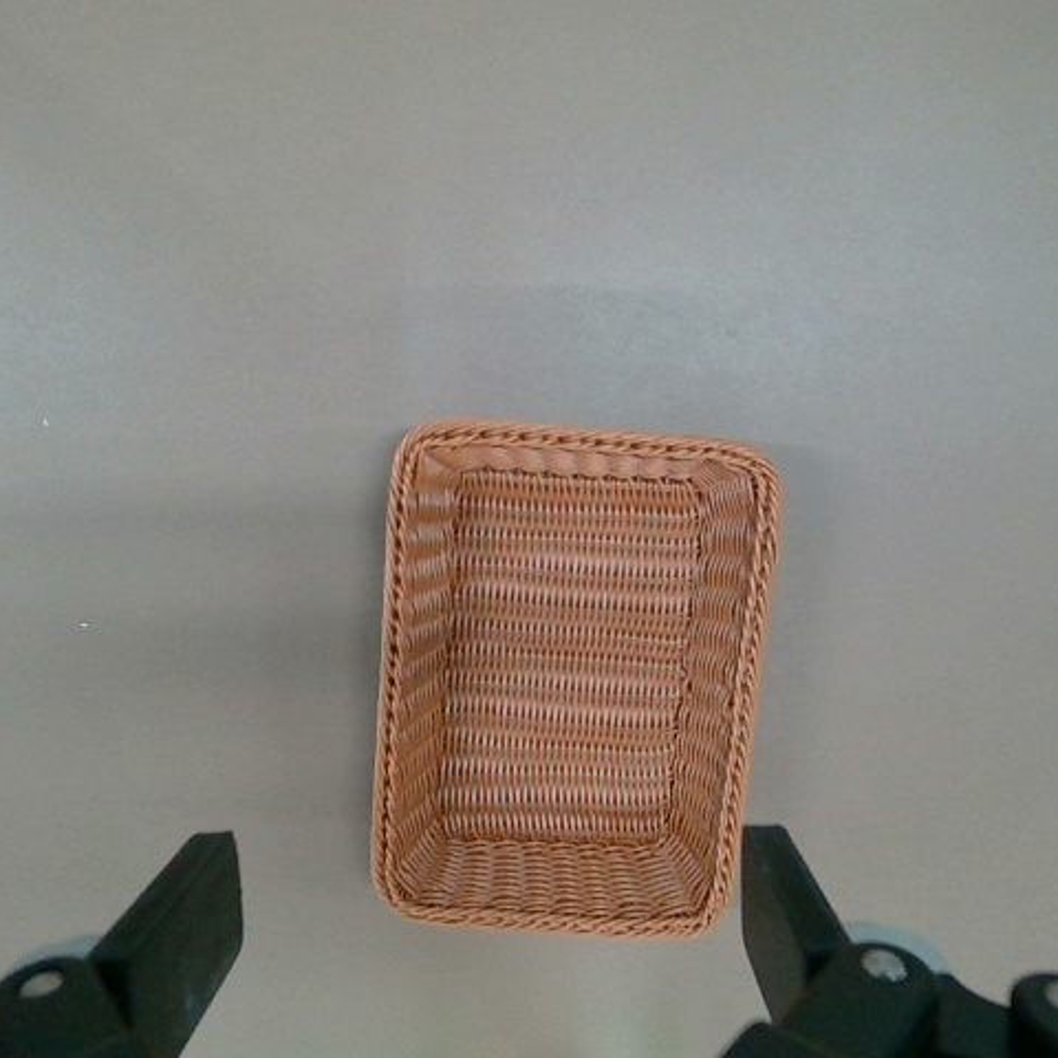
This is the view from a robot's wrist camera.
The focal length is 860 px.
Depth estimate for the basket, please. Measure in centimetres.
59.8 centimetres.

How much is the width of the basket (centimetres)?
24.1 centimetres.

